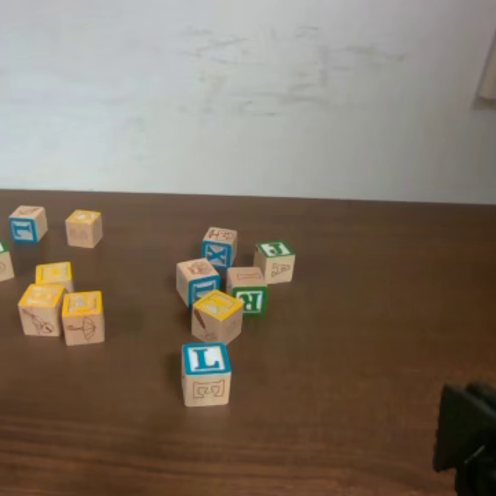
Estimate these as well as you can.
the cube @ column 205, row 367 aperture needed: 3.2 cm
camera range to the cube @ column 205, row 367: 29.5 cm
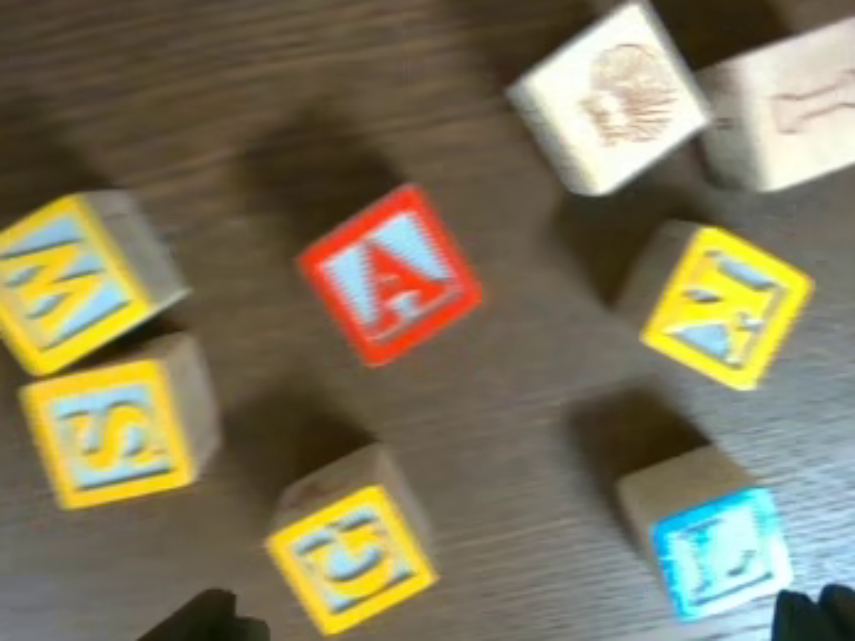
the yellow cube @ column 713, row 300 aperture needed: 3.8 cm
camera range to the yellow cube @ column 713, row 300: 18.1 cm
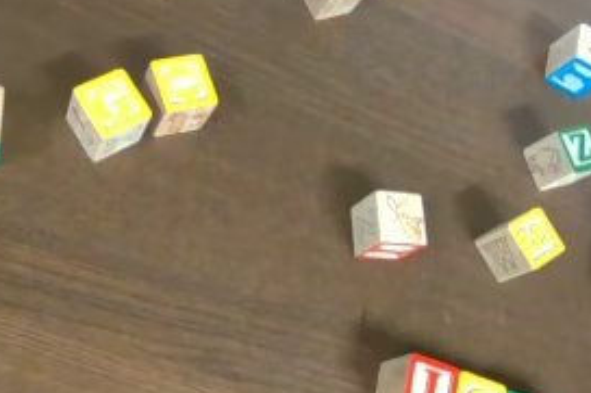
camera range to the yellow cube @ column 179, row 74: 37.0 cm
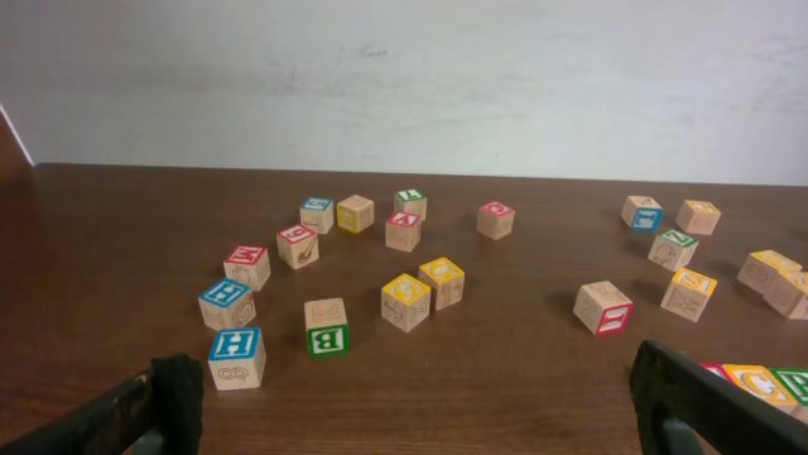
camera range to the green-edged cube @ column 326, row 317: 30.6 cm
